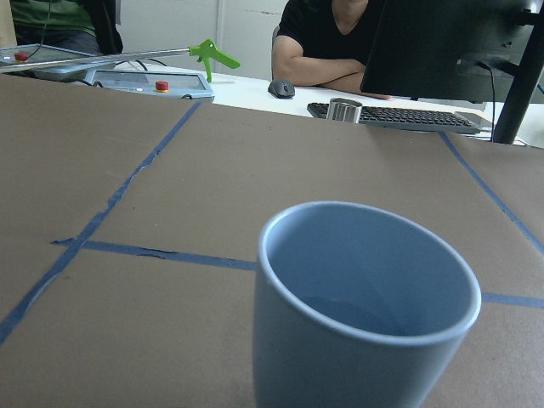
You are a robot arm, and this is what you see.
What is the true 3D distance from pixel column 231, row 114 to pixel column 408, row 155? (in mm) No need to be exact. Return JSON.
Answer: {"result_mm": 271}
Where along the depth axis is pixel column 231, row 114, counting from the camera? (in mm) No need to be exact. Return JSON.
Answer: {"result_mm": 613}
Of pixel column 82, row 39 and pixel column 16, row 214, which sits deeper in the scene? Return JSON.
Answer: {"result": "pixel column 82, row 39"}
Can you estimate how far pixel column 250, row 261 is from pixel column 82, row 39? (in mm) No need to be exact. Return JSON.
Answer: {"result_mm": 1510}
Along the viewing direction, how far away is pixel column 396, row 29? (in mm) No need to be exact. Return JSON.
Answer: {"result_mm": 652}
